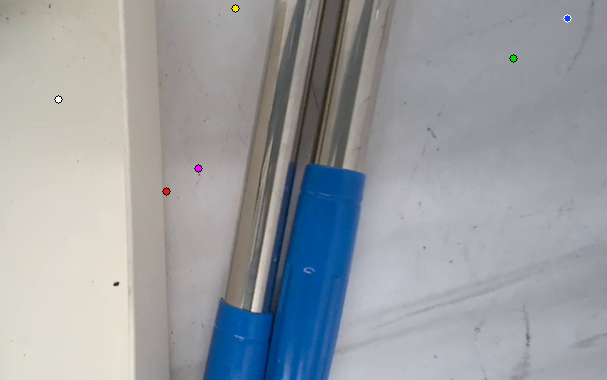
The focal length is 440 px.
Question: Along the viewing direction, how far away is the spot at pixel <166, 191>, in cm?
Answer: 21.8cm

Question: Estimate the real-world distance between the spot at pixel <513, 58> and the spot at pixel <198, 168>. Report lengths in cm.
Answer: 14.3cm

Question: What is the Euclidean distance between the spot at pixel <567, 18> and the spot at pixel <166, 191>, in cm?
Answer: 18.6cm

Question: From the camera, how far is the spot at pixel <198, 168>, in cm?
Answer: 22.1cm

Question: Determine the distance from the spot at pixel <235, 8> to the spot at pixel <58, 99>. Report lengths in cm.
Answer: 10.3cm

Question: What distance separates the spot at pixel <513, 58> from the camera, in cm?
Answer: 23.2cm

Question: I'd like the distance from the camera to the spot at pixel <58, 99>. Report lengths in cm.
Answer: 21.5cm

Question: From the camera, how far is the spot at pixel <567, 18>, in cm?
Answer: 23.3cm

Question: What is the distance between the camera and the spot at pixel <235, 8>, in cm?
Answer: 22.6cm

